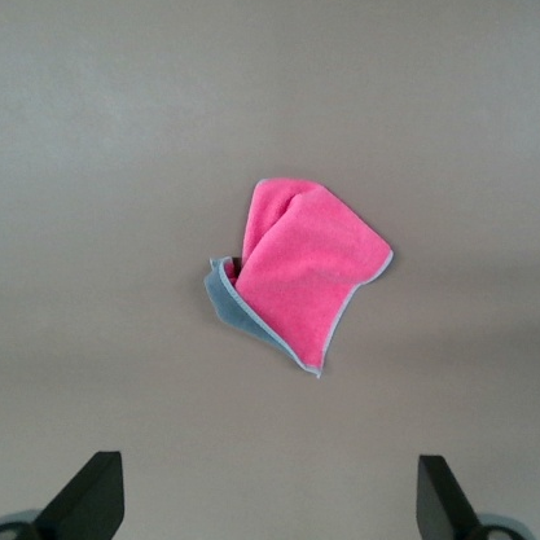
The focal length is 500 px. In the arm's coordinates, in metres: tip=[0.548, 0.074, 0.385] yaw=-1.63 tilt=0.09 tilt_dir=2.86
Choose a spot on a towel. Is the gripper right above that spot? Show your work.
Towel: at (310, 251)
Going straight down, the gripper lands at: (301, 268)
Offset right in the image ~ 0.009 m
Offset up in the image ~ 0.018 m
Image right, in the arm's axes = (cos(yaw), sin(yaw)) = (cos(-1.63), sin(-1.63)) = (-0.059, -0.998)
Image up, in the arm's axes = (-sin(yaw), cos(yaw)) = (0.998, -0.059)
Move = offset right * image right + offset up * image up = 0.009 * (-0.059, -0.998) + 0.018 * (0.998, -0.059) = (0.017, -0.010) m
Goal = tip + move = (0.548, 0.074) + (0.017, -0.010) = (0.565, 0.064) m
Distance to move = sqrt(0.017**2 + (-0.010)**2) = 0.01972 m
Lined up (within 0.02 m)? 0.01972 < 0.02, so yes
